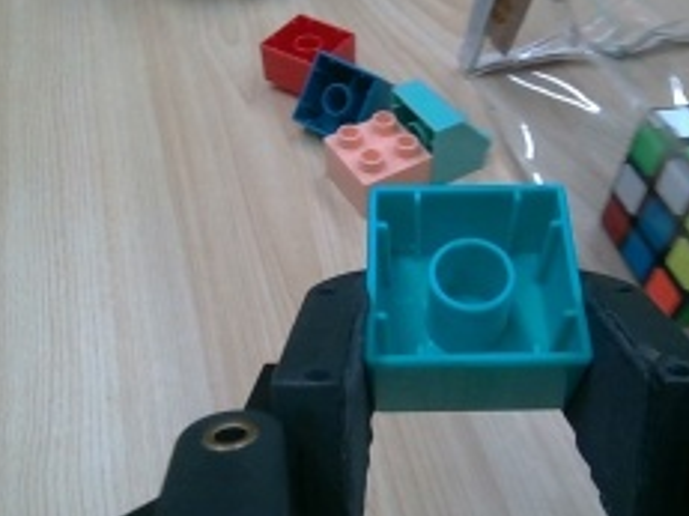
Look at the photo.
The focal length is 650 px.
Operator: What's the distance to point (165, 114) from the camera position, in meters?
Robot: 0.302 meters
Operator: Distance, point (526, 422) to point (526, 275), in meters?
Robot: 0.111 meters
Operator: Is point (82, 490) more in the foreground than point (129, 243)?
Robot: Yes
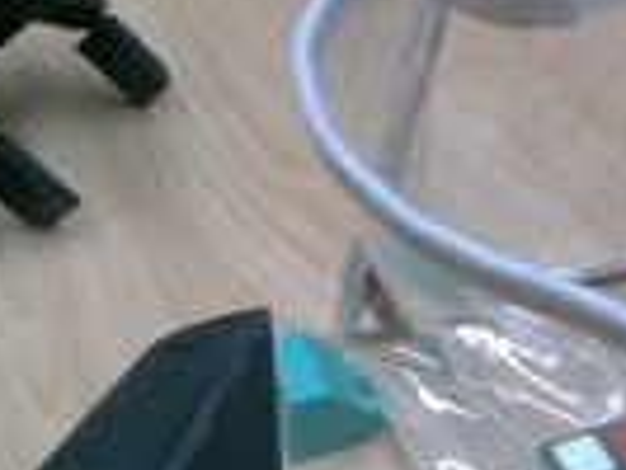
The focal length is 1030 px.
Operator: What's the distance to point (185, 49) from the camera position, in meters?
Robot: 0.551 meters
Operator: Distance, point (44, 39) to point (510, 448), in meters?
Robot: 0.332 meters
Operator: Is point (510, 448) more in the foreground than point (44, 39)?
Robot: Yes
